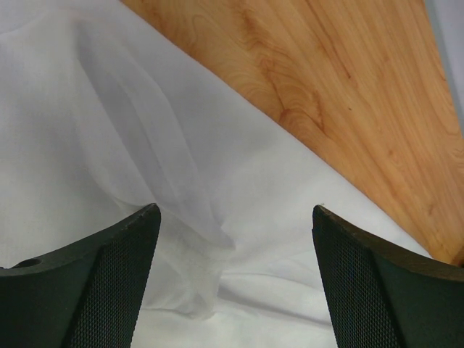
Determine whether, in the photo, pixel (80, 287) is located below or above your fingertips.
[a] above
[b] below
[b]
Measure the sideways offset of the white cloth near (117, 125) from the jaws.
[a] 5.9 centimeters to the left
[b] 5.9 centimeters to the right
[a]
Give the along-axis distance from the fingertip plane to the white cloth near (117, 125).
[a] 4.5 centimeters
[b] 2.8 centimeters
[b]
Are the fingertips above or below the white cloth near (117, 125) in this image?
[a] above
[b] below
[b]
